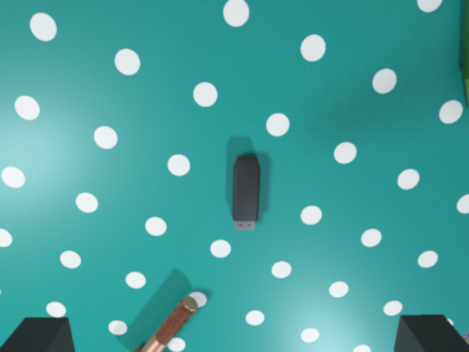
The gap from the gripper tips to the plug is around 104 millimeters.
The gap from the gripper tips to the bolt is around 143 millimeters.
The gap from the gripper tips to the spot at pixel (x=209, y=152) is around 115 millimeters.
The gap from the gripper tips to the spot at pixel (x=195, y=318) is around 155 millimeters.
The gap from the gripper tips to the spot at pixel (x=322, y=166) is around 126 millimeters.
